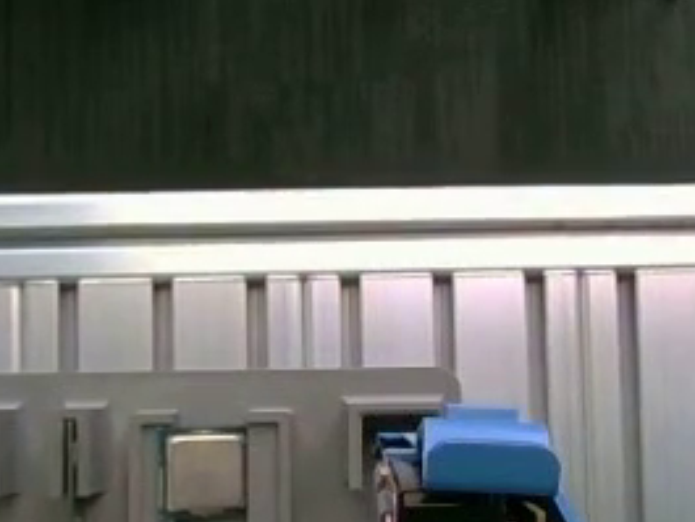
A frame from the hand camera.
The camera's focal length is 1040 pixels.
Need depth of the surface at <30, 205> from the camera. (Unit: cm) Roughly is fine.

about 45 cm

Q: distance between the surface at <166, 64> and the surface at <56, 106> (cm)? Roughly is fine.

about 14 cm

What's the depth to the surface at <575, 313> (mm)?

about 444 mm

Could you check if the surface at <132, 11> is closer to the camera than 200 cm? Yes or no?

yes

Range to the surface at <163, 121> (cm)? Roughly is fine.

about 129 cm

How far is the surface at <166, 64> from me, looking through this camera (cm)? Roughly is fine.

about 130 cm

